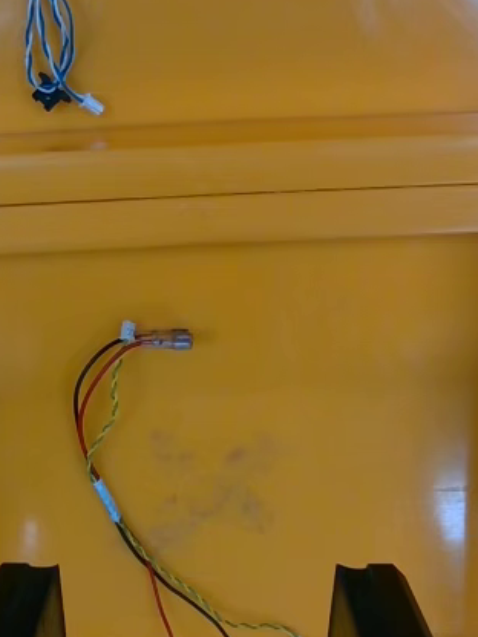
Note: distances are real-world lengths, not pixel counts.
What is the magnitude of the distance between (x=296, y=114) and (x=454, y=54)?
6.4 cm

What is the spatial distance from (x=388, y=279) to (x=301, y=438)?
0.084m

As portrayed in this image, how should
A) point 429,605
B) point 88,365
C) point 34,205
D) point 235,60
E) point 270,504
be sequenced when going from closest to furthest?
1. point 34,205
2. point 235,60
3. point 88,365
4. point 270,504
5. point 429,605

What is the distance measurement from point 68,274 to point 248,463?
0.398 feet

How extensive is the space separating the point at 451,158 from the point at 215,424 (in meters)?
0.157

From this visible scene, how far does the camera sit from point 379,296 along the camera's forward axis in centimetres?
26.5

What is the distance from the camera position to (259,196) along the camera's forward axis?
0.183m

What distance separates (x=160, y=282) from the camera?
25.7 cm

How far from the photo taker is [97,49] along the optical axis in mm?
223

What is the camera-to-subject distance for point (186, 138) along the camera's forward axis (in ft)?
0.680

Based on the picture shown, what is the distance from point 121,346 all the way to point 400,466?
0.468ft

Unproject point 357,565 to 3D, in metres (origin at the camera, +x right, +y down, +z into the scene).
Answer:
(0.059, 0.124, 0.312)

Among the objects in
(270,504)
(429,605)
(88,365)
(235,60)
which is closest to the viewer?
(235,60)

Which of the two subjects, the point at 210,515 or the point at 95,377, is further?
the point at 210,515

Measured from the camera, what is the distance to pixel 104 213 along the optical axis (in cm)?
18.2

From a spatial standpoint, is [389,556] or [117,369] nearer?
[117,369]

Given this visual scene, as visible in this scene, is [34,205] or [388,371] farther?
[388,371]

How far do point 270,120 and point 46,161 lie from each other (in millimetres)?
97

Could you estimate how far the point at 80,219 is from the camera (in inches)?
7.19

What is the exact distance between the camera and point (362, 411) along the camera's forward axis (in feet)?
0.928

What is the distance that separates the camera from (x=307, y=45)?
0.227m

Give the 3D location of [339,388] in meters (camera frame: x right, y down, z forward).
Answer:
(0.045, 0.031, 0.278)

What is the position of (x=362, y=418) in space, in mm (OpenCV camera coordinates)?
(56, 46, 284)
